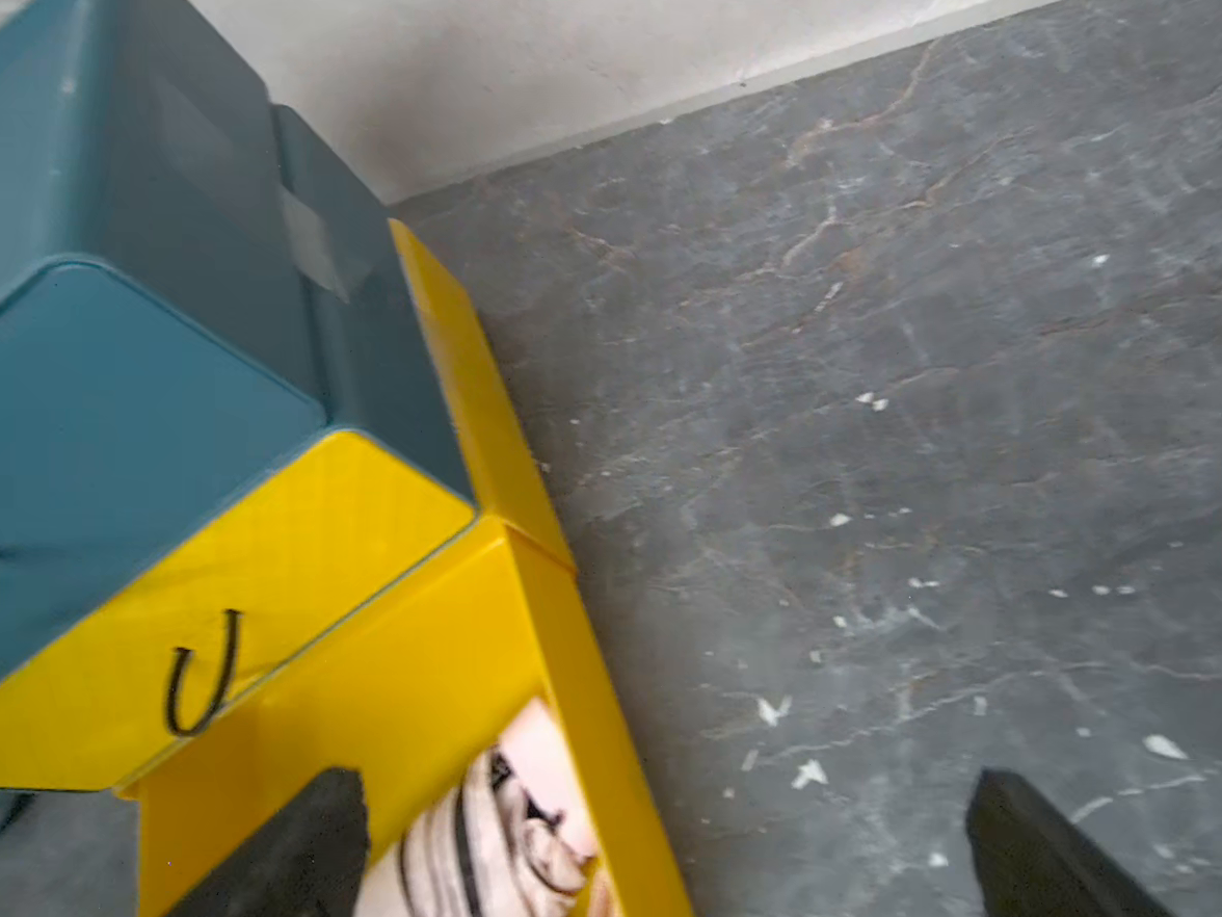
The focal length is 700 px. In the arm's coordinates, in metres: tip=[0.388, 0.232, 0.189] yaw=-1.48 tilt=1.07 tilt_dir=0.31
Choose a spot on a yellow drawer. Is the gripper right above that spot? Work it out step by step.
Yellow drawer: pixel (343, 519)
Spot straight below the gripper: (894, 852)
Offset right in the picture ≈ -0.148 m
Offset up in the picture ≈ 0.086 m
Picture right, in the arm's axes = (cos(yaw), sin(yaw)) = (cos(-1.48), sin(-1.48)) = (0.091, -0.996)
Picture up, in the arm's axes = (-sin(yaw), cos(yaw)) = (0.996, 0.091)
Move = offset right × picture right + offset up × picture up = -0.148 × (0.091, -0.996) + 0.086 × (0.996, 0.091) = (0.072, 0.155) m
New position = tip + move = (0.388, 0.232) + (0.072, 0.155) = (0.460, 0.387) m
Distance to move = √(0.072² + 0.155²) = 0.171 m
Lined up (within 0.02 m)? 0.171 ≥ 0.02, so no
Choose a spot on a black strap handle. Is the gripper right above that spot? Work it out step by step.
Black strap handle: pixel (232, 619)
Spot straight below the gripper: (894, 852)
Offset right in the picture ≈ -0.192 m
Offset up in the picture ≈ 0.061 m
Picture right, in the arm's axes = (cos(yaw), sin(yaw)) = (cos(-1.48), sin(-1.48)) = (0.091, -0.996)
Picture up, in the arm's axes = (-sin(yaw), cos(yaw)) = (0.996, 0.091)
Move = offset right × picture right + offset up × picture up = -0.192 × (0.091, -0.996) + 0.061 × (0.996, 0.091) = (0.043, 0.197) m
New position = tip + move = (0.388, 0.232) + (0.043, 0.197) = (0.431, 0.429) m
Distance to move = √(0.043² + 0.197²) = 0.202 m
Lined up (within 0.02 m)? 0.202 ≥ 0.02, so no
